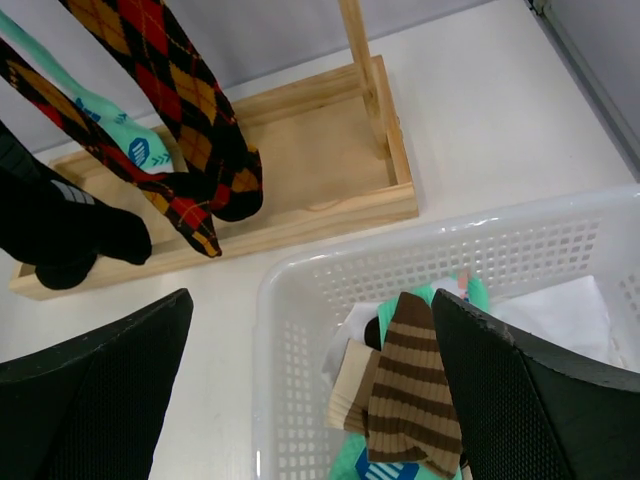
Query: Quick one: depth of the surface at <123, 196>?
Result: 62.7cm
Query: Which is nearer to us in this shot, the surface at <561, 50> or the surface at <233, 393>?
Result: the surface at <233, 393>
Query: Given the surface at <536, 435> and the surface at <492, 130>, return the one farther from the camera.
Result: the surface at <492, 130>
